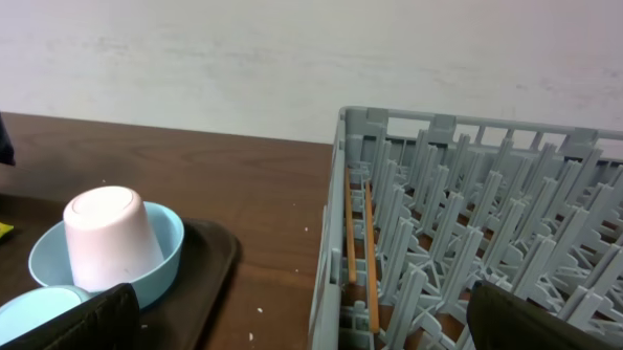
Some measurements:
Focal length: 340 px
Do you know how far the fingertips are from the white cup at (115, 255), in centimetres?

Roughly 21.1 cm

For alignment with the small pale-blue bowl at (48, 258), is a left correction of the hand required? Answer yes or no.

Yes

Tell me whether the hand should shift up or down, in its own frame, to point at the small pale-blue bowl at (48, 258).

Down

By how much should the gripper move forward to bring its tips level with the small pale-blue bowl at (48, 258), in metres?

Roughly 0.154 m

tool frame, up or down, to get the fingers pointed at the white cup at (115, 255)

Down

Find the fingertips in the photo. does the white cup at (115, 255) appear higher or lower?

Higher

